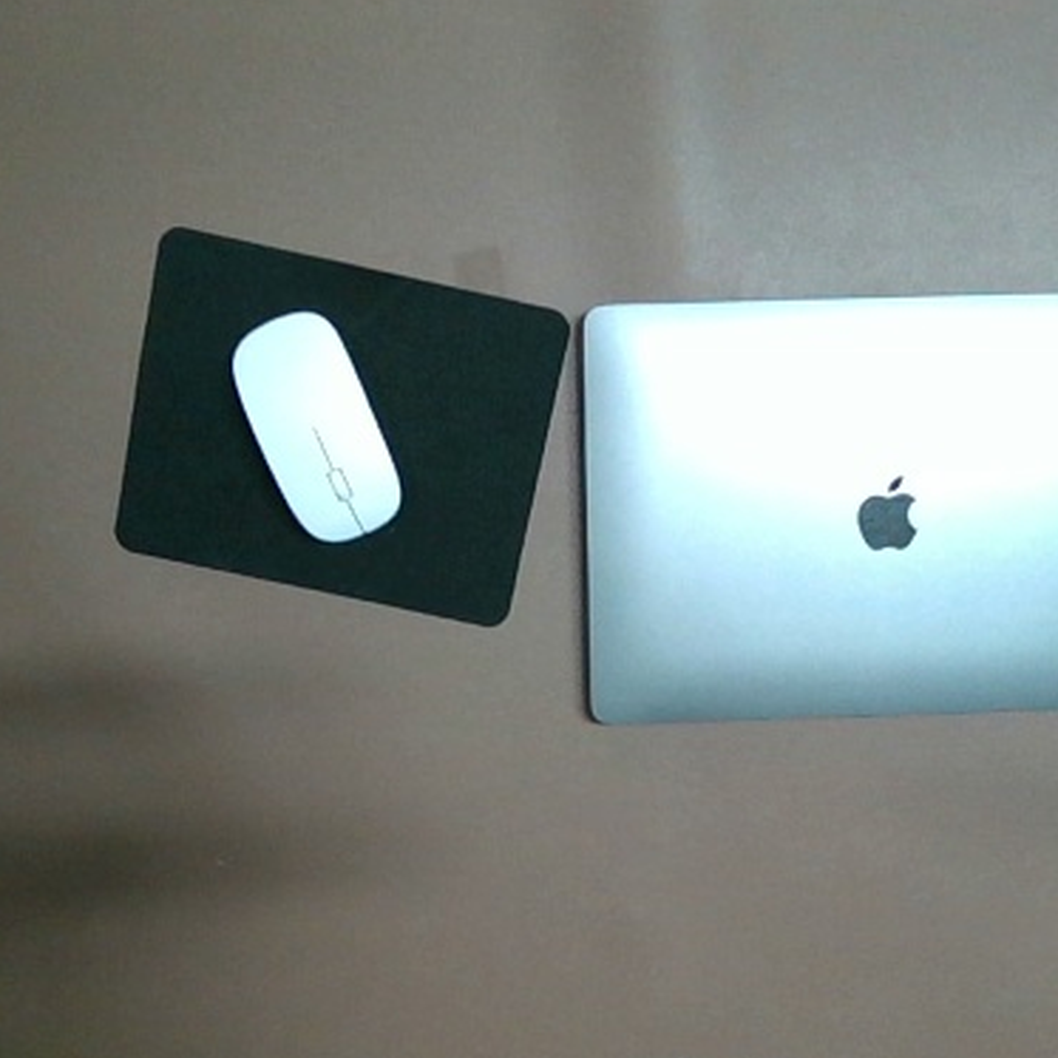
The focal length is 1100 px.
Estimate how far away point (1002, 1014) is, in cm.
61.6
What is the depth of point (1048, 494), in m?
0.553
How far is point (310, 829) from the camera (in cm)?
59.4
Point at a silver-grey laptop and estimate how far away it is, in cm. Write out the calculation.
Pixel: (866, 506)
Opposite edges: (884, 301), (896, 712)
Apparent span = sqrt((896 - 884)^2 + (712 - 301)^2) = 411 px
True span ≈ 20.7 cm
Depth = focal length * true span / apparent span = 1100 * 20.7 / 411 = 55.4 cm
